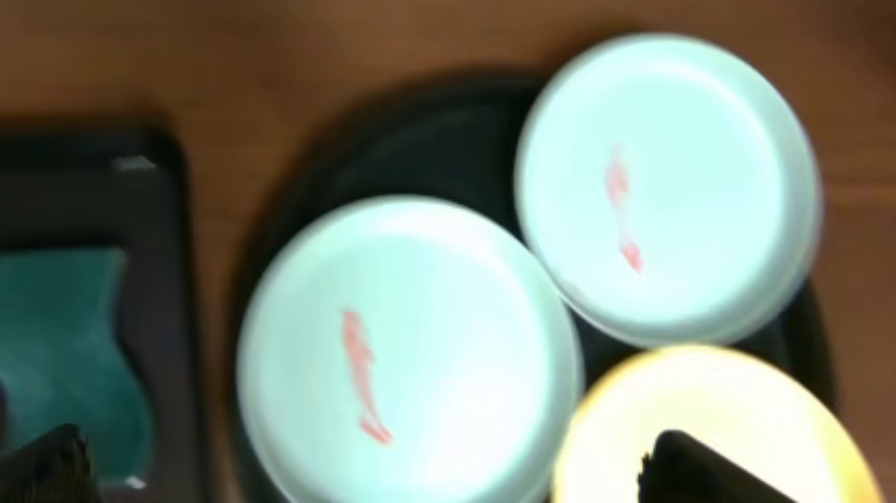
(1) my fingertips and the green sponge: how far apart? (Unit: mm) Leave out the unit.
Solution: 291
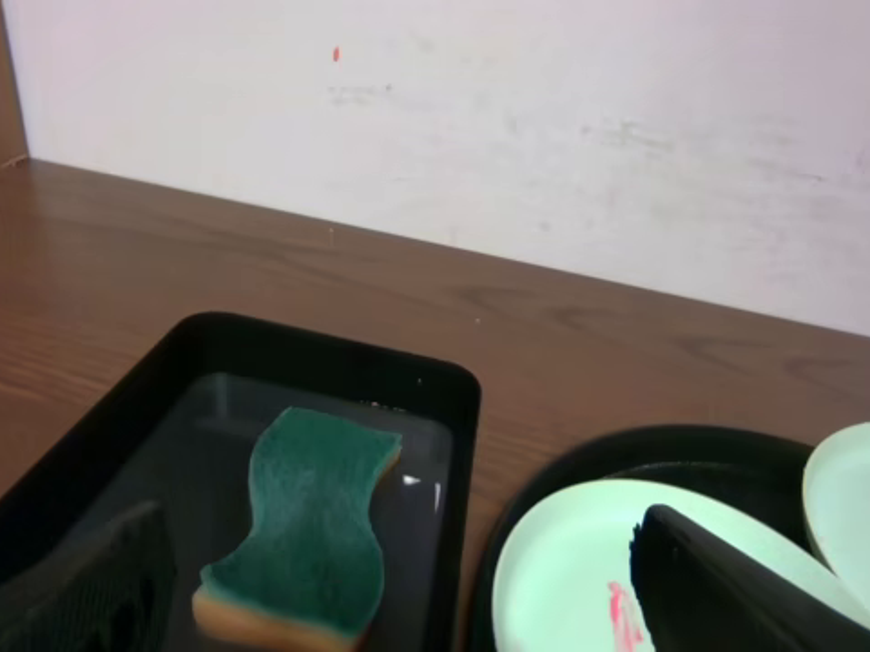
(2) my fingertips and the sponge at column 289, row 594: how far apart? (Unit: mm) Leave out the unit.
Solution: 159
